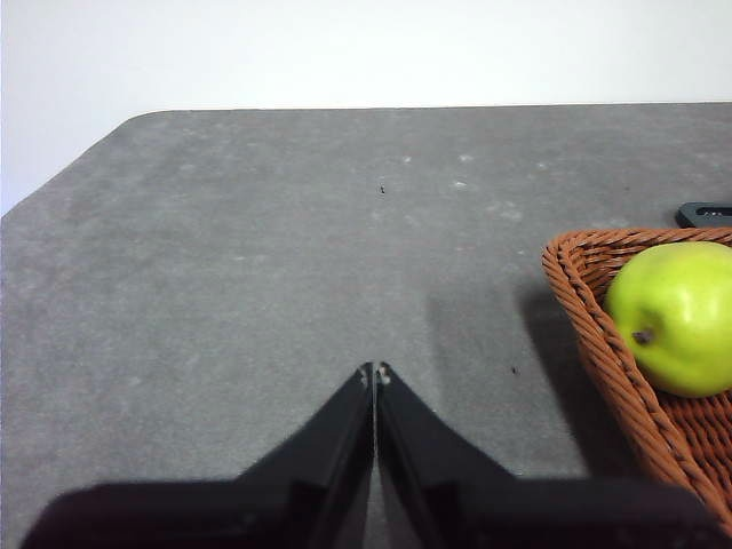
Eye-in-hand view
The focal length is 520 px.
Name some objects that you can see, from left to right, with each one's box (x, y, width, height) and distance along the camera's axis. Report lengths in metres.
brown wicker basket: [542, 228, 190, 307], 0.179 m
green apple: [604, 241, 128, 156], 0.230 m
black plastic object: [676, 202, 56, 26], 0.445 m

